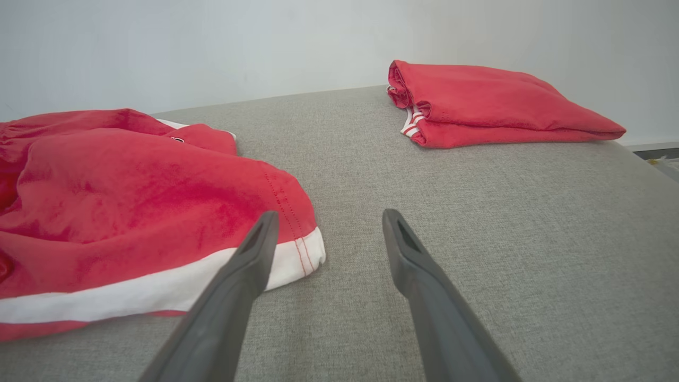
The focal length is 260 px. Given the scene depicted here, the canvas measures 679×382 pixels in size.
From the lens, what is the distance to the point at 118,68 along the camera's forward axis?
0.535 m

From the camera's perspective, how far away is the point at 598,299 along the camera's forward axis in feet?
0.458

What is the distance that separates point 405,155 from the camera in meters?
0.243

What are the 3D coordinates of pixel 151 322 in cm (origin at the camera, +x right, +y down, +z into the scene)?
(-10.8, 6.4, 14.6)

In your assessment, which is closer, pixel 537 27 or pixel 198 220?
pixel 198 220

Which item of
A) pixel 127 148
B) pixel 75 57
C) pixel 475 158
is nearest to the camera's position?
pixel 127 148

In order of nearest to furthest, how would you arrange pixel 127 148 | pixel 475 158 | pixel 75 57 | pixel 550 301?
pixel 550 301, pixel 127 148, pixel 475 158, pixel 75 57

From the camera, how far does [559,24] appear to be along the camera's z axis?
1.732 feet

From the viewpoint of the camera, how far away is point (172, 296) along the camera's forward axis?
0.150 m

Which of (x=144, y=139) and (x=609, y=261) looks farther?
(x=144, y=139)

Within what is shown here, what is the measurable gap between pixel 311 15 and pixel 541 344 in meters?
0.607

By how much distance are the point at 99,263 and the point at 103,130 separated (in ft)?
0.356

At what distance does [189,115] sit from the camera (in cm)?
36.4

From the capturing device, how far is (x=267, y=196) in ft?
0.545

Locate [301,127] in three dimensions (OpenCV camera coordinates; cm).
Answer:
(-4.6, -9.7, 30.4)

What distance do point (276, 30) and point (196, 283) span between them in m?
0.544

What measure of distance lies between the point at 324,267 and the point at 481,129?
20.3cm

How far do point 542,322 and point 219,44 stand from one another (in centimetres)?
66.0

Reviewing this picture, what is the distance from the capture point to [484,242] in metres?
0.172

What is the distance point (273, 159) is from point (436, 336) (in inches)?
8.79

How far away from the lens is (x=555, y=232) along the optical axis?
173 millimetres

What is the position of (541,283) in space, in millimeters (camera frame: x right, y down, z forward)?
(118, 43, 150)
